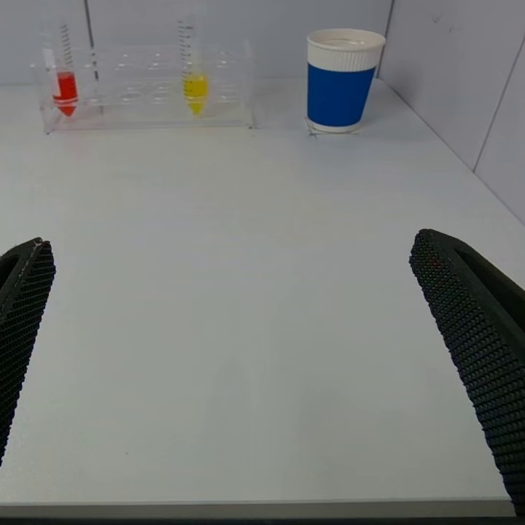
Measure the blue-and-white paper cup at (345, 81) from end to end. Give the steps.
Physical span ~ 10.8 cm
Opposite edges: (345, 132), (346, 29)
Span in pixels = sqrt((346 - 345)**2 + (132 - 29)**2) = 103 px
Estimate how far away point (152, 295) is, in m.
0.315
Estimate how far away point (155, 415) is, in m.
0.243
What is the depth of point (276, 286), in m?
0.318
